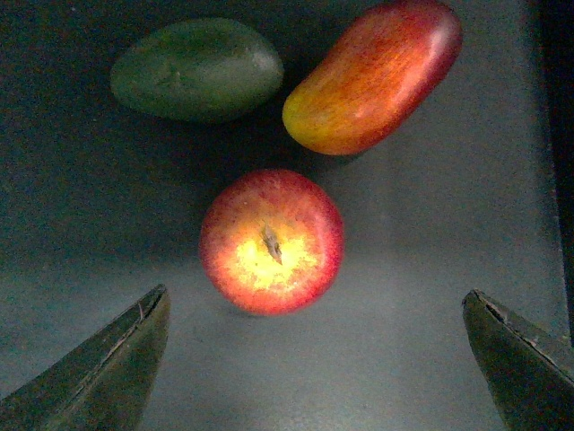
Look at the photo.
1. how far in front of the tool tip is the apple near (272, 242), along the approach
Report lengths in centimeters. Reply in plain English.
The gripper's remaining advance to be level with the apple near (272, 242) is 6.1 cm.
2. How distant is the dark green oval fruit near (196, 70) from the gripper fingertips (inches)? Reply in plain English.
The dark green oval fruit near (196, 70) is located 5.8 in from the end effector's fingertips.
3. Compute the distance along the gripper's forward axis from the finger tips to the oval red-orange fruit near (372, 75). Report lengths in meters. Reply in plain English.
The approach depth from the fingertips to the oval red-orange fruit near (372, 75) is about 0.133 m.
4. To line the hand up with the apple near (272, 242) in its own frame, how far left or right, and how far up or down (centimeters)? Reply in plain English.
The sideways and vertical offset from the gripper's axis to the apple near (272, 242) is 1.5 cm left and 2.1 cm down.
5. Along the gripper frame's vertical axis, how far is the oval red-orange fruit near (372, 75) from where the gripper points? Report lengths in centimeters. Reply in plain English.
In the tool frame, the vertical correction needed to align with the oval red-orange fruit near (372, 75) is 4.0 cm up.
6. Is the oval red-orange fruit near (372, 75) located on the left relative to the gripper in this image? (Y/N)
N
